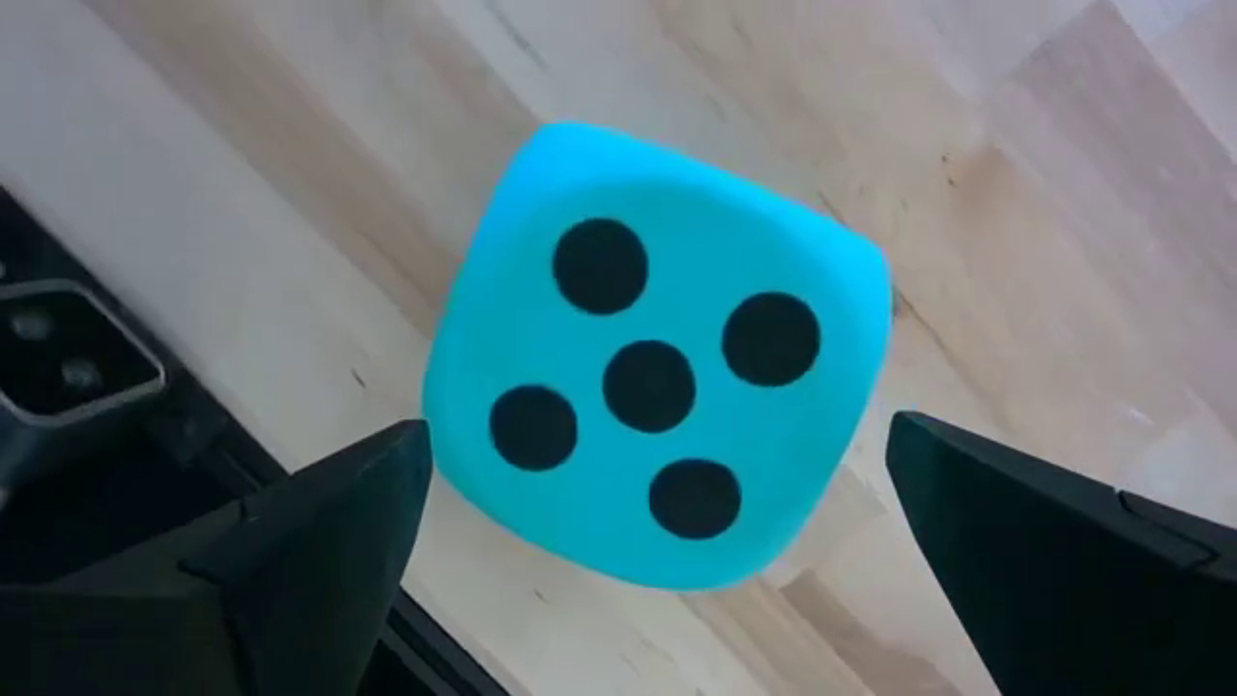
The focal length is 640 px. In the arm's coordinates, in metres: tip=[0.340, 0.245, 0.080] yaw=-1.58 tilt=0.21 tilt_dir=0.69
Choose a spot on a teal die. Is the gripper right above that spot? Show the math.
Teal die: pixel (648, 389)
Where the gripper would land: (680, 433)
Offset right in the image ≈ -0.006 m
Offset up in the image ≈ 0.008 m
Image right, in the arm's axes = (cos(yaw), sin(yaw)) = (cos(-1.58), sin(-1.58)) = (-0.009, -1.000)
Image up, in the arm's axes = (-sin(yaw), cos(yaw)) = (1.000, -0.009)
Move = offset right × image right + offset up × image up = -0.006 × (-0.009, -1.000) + 0.008 × (1.000, -0.009) = (0.008, 0.006) m
New position = tip + move = (0.340, 0.245) + (0.008, 0.006) = (0.348, 0.251) m
Length of the move = √(0.008² + 0.006²) = 0.010 m
Lined up (within 0.02 m)? 0.010 < 0.02, so yes
